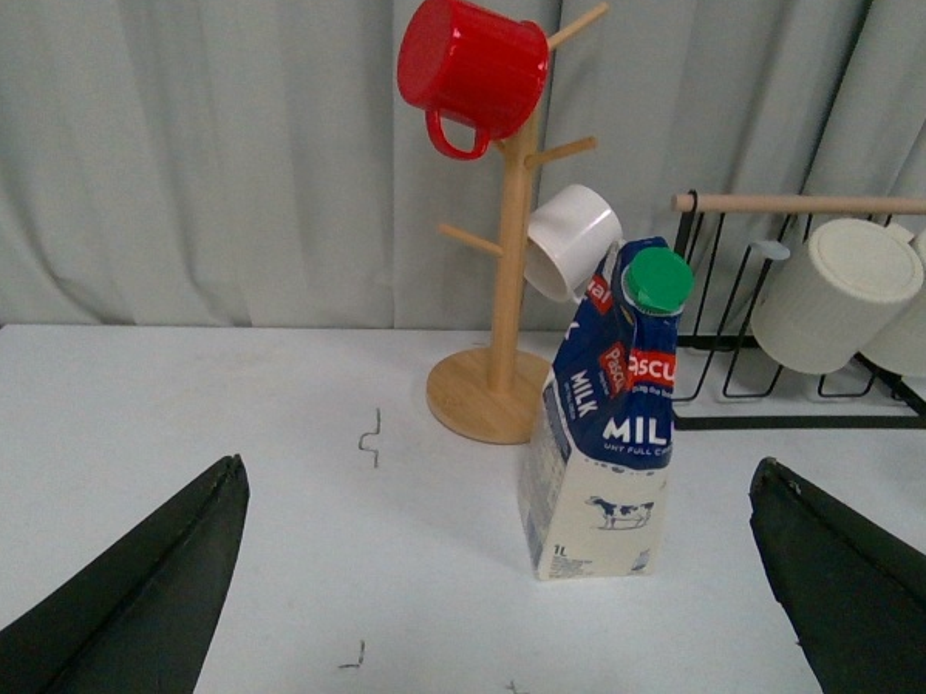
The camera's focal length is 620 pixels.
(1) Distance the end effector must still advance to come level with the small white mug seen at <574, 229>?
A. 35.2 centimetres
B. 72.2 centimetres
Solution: A
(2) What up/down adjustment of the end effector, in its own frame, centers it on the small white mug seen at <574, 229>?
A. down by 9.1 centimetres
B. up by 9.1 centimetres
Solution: A
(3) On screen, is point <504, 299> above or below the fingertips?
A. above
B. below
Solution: A
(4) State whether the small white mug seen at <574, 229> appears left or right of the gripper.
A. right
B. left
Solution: A
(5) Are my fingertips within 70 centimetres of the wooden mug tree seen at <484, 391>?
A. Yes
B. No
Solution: A
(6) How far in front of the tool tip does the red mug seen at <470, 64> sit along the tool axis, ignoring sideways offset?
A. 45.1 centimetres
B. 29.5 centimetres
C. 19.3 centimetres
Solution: B
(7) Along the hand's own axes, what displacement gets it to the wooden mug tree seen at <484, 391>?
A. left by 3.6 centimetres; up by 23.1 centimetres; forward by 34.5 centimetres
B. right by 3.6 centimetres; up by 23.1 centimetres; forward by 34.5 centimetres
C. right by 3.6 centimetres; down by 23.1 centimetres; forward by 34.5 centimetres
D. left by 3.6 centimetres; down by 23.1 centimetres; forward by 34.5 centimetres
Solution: C
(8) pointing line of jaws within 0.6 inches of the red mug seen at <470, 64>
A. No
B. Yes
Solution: A
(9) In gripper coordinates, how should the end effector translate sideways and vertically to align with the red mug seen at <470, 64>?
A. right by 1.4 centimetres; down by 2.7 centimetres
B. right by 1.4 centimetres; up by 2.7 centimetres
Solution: B
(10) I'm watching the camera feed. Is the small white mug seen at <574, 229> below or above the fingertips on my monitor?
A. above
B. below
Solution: A
